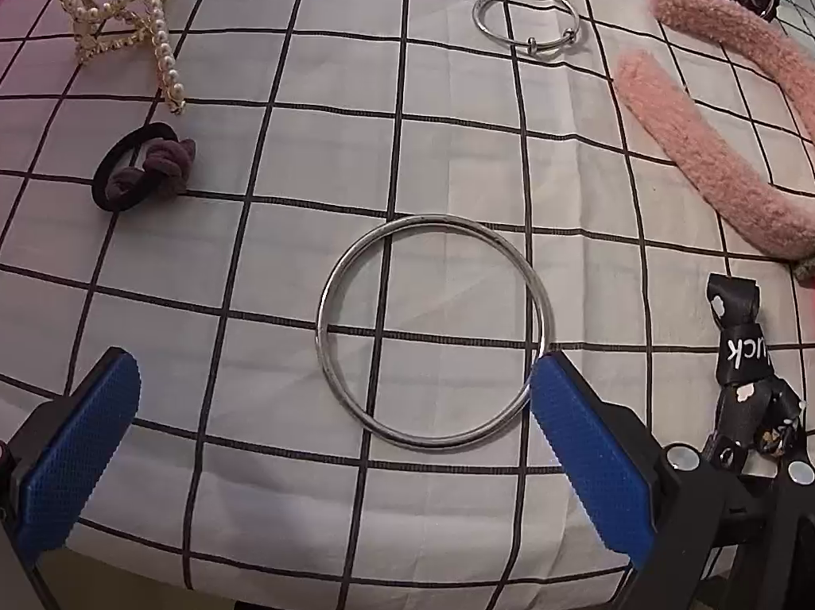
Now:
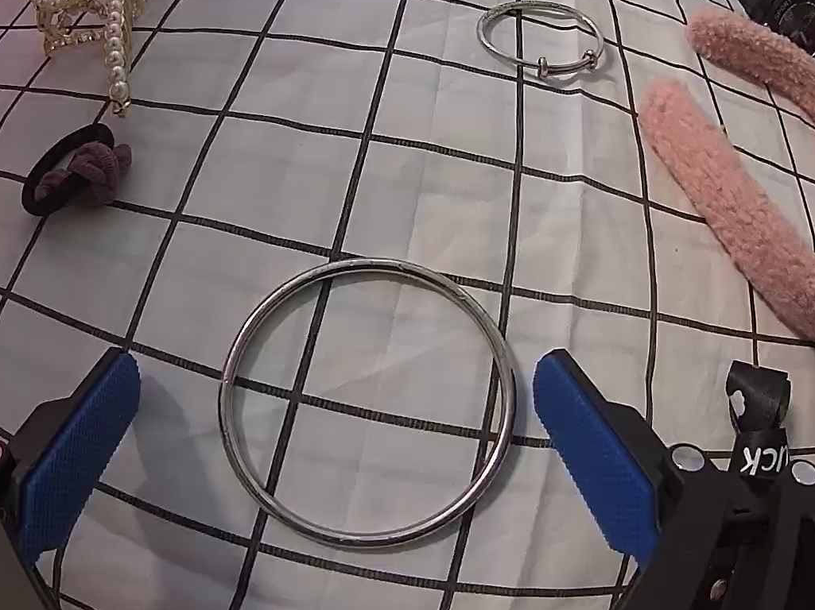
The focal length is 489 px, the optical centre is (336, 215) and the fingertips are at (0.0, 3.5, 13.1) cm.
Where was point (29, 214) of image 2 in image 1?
[104, 211]
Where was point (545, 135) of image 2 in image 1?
[541, 103]
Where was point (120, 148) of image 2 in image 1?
[186, 143]
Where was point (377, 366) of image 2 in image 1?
[440, 300]
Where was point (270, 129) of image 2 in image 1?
[317, 116]
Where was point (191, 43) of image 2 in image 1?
[226, 42]
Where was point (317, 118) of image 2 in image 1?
[354, 104]
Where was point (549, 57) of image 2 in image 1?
[536, 36]
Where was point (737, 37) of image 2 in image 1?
[693, 6]
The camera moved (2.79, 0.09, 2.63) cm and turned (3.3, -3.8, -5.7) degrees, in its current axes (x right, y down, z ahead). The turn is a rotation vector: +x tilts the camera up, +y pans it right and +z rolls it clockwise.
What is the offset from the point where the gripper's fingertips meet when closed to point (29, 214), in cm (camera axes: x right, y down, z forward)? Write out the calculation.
Match in image 1: (104, 211)
Lens distortion: too large to triangulate
Depth ≈ 13.8 cm
Right of the camera ≈ -10.1 cm
Down from the camera ≈ 0.0 cm
Offset = (right, down, depth) − fingertips = (-10.1, 0.0, 13.8) − (0.0, 3.5, 13.1) = (-10.1, -3.5, 0.7) cm
If I closed now, would that point be between the fingertips? no
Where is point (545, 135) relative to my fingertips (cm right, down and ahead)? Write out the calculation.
Match in image 1: (541, 103)
Lens distortion: too large to triangulate
Depth ≈ 14.7 cm
Right of the camera ≈ 6.8 cm
Down from the camera ≈ -2.6 cm
Offset = (right, down, depth) − fingertips = (6.8, -2.6, 14.7) − (0.0, 3.5, 13.1) = (6.8, -6.1, 1.6) cm
If I closed now, would that point be between the fingertips? no
